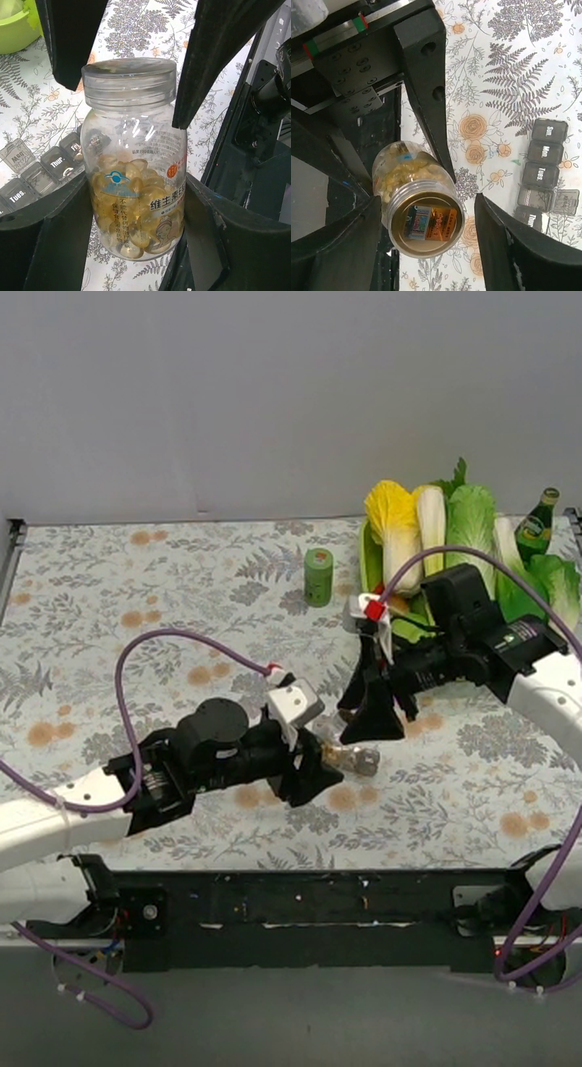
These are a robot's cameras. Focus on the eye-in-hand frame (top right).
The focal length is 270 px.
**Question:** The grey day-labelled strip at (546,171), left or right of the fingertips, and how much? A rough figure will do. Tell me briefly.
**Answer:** About 0.14 m right.

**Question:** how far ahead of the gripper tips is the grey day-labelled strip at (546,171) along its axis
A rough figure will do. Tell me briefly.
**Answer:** 0.12 m in the pointing direction.

